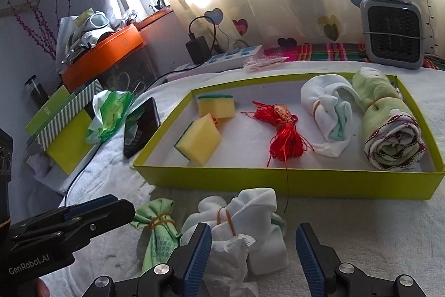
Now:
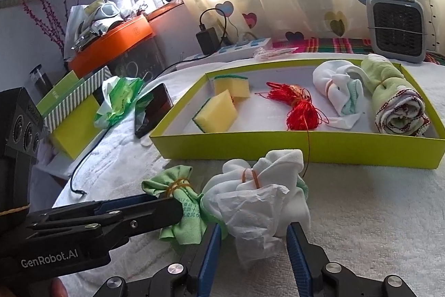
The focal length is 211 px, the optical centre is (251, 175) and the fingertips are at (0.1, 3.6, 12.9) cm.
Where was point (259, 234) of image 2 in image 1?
[225, 283]
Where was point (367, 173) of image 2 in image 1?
[353, 207]
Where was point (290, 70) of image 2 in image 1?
[277, 85]
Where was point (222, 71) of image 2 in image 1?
[208, 87]
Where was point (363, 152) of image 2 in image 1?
[348, 187]
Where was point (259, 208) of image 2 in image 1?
[225, 258]
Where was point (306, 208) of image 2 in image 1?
[283, 245]
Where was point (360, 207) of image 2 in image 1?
[341, 246]
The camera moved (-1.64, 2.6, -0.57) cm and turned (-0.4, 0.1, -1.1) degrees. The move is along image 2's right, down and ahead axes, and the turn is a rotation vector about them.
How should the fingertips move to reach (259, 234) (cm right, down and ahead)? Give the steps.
Match in image 1: (225, 283)
Lens distortion: too large to triangulate
Estimated depth ≈ 11.0 cm
Right of the camera = (x - centre x) * depth / focal length = (259 - 251) * 11.0 / 211 = 0.4 cm
Down from the camera = (y - centre y) * depth / focal length = (234 - 175) * 11.0 / 211 = 3.1 cm
Offset = (right, down, depth) - fingertips = (0.4, 3.1, 11.0) - (0.1, 3.6, 12.9) = (0.3, -0.5, -1.9) cm
Between the fingers? yes
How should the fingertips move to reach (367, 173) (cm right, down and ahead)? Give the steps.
Match in image 1: (353, 207)
Lens distortion: too large to triangulate
Estimated depth ≈ 14.8 cm
Right of the camera ≈ 9.1 cm
Down from the camera ≈ -0.1 cm
Offset = (right, down, depth) - fingertips = (9.1, -0.1, 14.8) - (0.1, 3.6, 12.9) = (9.0, -3.7, 1.9) cm
Between the fingers? no
